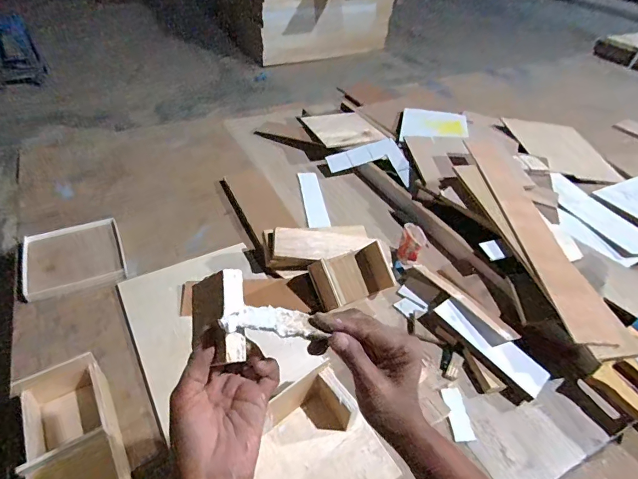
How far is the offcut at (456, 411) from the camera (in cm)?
57.2
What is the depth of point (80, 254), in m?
0.745
